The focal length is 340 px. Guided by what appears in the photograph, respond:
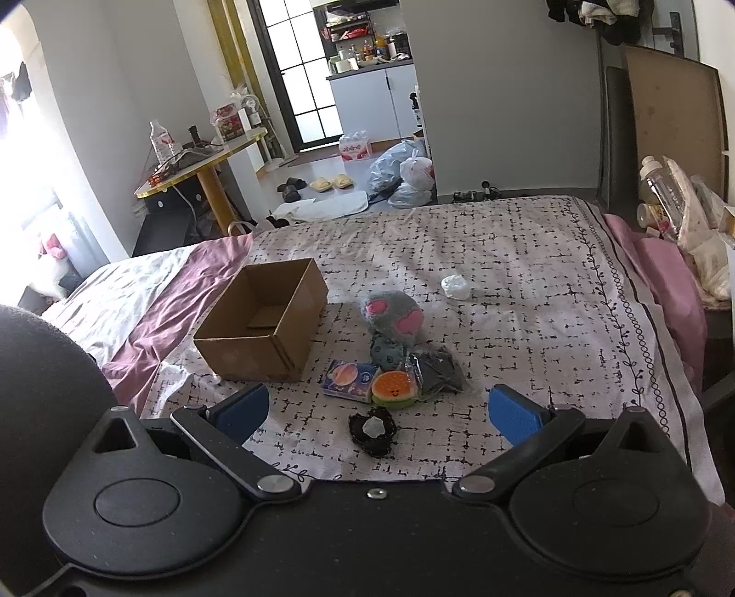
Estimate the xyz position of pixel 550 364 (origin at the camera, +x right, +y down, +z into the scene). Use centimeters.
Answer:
(24.3, 8.6, 43.2)

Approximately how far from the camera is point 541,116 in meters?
1.379

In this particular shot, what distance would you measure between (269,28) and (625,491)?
388.2cm

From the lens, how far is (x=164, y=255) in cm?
108.2

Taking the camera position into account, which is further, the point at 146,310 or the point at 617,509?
the point at 146,310

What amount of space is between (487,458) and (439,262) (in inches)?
16.17

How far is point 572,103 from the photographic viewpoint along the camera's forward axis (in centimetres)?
128.5

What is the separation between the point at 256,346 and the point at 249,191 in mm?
1861

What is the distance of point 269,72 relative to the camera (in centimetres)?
281.2

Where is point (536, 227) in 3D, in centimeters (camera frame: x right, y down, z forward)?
(34.6, -16.4, 67.4)

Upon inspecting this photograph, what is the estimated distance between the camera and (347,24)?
2363 millimetres

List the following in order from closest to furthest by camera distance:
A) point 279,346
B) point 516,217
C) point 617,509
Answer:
point 617,509 → point 279,346 → point 516,217

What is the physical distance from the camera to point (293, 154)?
133.28 inches

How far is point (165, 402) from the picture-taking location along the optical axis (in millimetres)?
527

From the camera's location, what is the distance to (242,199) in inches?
76.67

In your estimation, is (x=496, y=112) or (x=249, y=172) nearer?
(x=496, y=112)

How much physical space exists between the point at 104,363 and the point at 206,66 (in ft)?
5.890

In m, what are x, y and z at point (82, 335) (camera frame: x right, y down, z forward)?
(-0.996, 0.112, 0.839)

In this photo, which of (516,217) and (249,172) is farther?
(249,172)

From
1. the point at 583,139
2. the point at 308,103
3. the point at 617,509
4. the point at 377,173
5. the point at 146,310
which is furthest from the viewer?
the point at 308,103

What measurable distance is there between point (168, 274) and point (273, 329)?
1.997ft

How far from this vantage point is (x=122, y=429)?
0.225 feet

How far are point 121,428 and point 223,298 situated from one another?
542 mm
